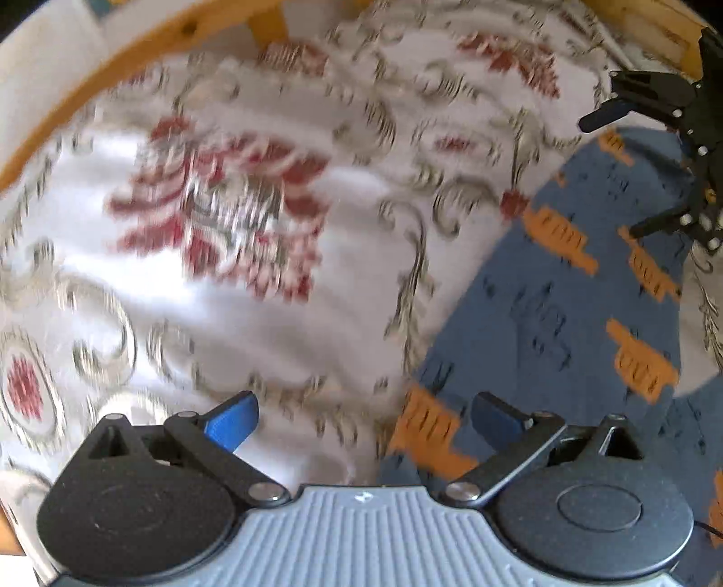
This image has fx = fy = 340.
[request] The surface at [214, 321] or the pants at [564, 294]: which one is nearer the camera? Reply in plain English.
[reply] Measured from the camera, the closer of the surface at [214, 321] and the pants at [564, 294] is the surface at [214, 321].
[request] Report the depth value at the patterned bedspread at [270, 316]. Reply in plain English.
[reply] The patterned bedspread at [270, 316] appears at a camera distance of 0.203 metres.
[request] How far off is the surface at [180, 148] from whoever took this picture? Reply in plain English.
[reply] The surface at [180, 148] has a depth from the camera of 0.201 metres.
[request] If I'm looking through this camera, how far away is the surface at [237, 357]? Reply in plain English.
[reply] Along the camera's viewing axis, the surface at [237, 357] is 0.185 metres out.
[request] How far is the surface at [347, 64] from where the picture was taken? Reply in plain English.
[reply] From the lens, the surface at [347, 64] is about 0.272 metres away.
